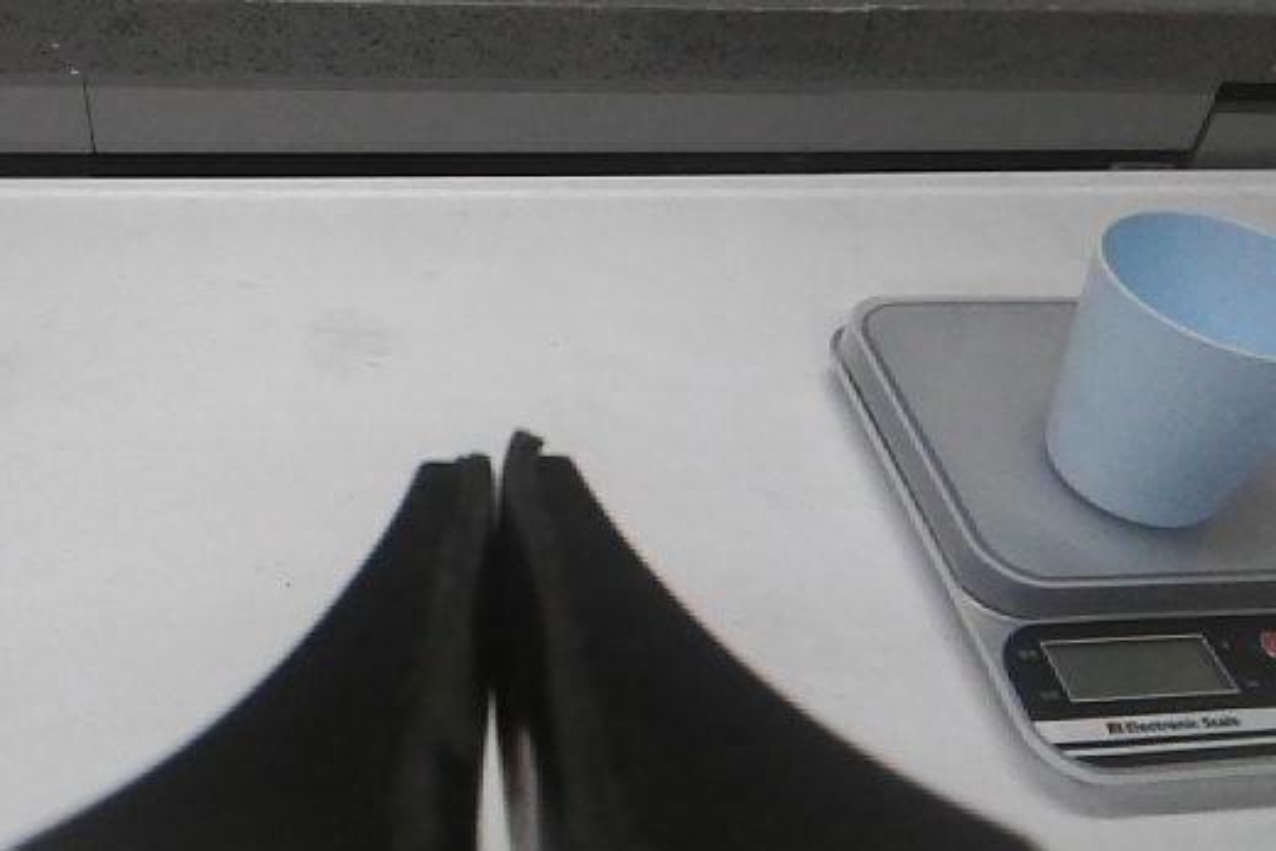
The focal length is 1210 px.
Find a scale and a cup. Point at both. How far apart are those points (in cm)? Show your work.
Scale: pixel (1120, 633), depth: about 37.9 cm
Cup: pixel (1164, 400), depth: about 36.0 cm
Gap in the image plane: about 7.4 cm
Depth gap = 37.9 - 36.0 = 1.9 cm
Total distance = sqrt(gap in the image plane^2 + depth gap^2) = sqrt(7.4^2 + 1.9^2) = 7.6 cm
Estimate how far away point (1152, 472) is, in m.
0.377
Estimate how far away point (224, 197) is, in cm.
56.1
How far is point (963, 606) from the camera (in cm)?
38.8
